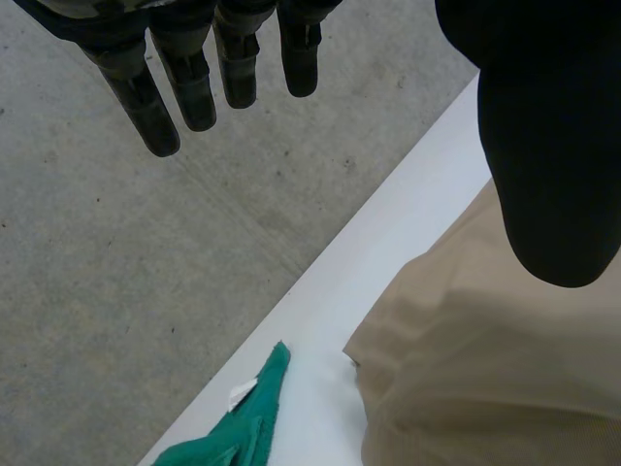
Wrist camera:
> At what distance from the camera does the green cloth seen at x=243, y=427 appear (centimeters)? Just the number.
35.4
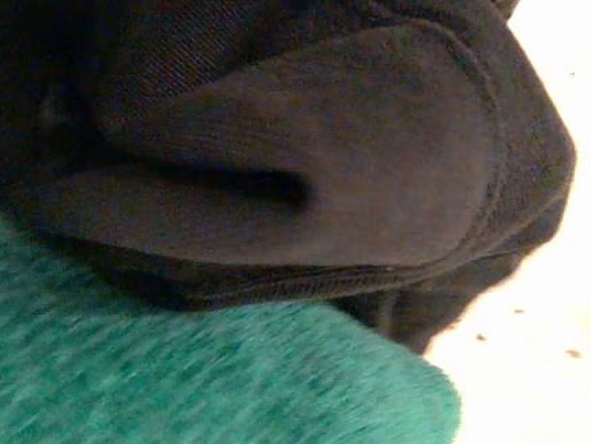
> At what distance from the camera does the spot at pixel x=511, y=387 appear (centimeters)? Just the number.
48.5
